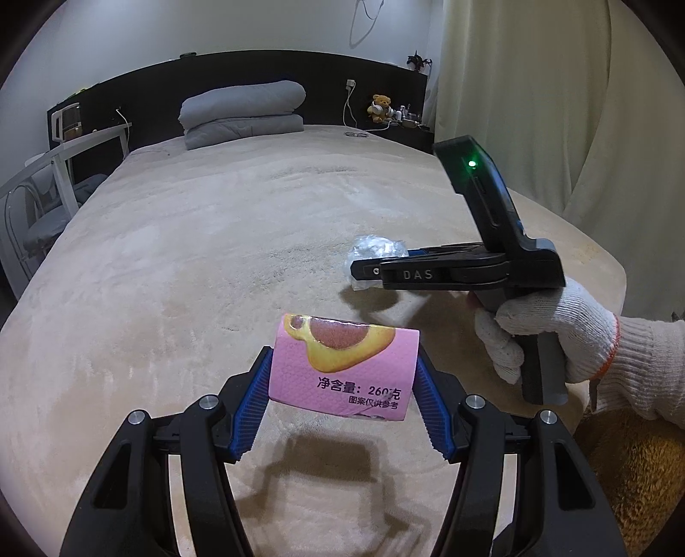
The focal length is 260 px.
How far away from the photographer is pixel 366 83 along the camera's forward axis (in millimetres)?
1596

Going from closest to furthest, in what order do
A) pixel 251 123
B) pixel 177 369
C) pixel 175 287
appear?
pixel 177 369 < pixel 175 287 < pixel 251 123

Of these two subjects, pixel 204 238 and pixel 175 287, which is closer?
pixel 175 287

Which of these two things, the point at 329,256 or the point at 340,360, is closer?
the point at 340,360

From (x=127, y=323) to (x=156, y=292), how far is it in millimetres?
50

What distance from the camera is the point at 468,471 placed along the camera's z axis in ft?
0.16

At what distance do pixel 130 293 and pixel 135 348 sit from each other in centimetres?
7.9

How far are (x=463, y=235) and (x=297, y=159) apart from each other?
0.45 meters

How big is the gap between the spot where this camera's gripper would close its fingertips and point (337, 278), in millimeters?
174

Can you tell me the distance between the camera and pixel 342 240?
0.34m

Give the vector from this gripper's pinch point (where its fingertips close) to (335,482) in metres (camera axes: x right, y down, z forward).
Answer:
(-0.005, 0.100, 0.014)

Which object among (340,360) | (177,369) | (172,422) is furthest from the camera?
(177,369)

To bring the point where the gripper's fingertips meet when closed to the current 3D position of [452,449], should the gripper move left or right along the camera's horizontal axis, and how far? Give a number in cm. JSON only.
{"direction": "right", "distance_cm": 3.1}

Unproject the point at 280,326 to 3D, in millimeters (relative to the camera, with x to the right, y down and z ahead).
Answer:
(-26, 17, 108)

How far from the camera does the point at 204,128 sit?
3.291 ft

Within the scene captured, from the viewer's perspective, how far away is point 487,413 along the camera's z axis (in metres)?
0.07

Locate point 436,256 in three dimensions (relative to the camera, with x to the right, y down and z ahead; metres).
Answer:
(0.064, -0.020, 0.173)

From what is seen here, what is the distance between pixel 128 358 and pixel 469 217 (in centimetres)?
60.7

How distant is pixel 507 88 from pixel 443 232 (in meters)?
1.51

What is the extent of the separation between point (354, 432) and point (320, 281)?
16.6 cm

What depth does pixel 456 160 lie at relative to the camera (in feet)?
0.48

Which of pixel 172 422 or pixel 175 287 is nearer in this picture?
pixel 172 422

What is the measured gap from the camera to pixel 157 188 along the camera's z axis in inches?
20.62

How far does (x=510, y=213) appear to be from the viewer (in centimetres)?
13.5

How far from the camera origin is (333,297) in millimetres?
276

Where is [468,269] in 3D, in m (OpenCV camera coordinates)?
(0.077, -0.010, 0.150)

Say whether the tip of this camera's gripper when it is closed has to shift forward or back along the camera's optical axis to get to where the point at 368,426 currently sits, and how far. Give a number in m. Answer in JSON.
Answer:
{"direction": "forward", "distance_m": 0.049}
